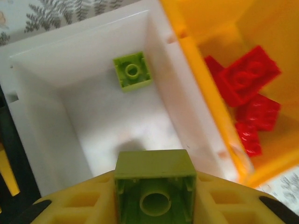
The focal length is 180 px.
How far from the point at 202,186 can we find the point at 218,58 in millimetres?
176

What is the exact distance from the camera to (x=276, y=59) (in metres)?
0.186

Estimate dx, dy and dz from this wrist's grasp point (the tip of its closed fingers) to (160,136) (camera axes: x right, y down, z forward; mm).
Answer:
(9, -9, 102)

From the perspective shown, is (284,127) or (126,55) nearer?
(126,55)

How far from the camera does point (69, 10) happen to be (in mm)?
206

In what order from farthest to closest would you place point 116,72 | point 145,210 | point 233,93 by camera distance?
point 116,72 > point 233,93 > point 145,210

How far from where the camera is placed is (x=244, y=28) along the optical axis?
207 mm

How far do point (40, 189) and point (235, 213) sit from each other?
10.9cm

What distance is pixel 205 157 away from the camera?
0.141 metres

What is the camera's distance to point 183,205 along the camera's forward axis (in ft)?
0.258

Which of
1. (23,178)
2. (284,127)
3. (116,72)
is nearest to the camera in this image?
(23,178)

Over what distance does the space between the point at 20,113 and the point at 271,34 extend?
228mm

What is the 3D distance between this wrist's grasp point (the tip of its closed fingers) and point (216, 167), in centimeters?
5.4

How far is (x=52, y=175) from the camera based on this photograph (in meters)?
0.113

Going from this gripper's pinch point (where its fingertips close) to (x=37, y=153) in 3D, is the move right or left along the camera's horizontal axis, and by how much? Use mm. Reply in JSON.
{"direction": "left", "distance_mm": 73}

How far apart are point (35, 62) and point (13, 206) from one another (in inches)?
5.67

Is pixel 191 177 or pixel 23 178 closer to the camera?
pixel 191 177

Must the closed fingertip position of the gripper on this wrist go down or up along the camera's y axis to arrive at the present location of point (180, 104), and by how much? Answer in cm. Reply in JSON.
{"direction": "up", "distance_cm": 4.0}

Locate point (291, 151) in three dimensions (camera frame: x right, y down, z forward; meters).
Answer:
(0.127, 0.036, 0.163)

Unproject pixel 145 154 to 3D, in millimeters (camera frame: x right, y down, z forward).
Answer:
(-3, 21, 87)

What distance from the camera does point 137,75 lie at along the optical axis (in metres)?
0.180

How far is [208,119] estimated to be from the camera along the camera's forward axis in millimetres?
124

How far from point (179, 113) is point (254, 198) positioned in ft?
0.337

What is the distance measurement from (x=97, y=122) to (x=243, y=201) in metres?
0.157

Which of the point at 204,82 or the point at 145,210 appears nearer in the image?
the point at 145,210

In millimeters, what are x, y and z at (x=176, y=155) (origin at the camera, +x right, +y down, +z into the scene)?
(12, 20, 85)

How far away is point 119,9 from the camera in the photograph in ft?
0.421
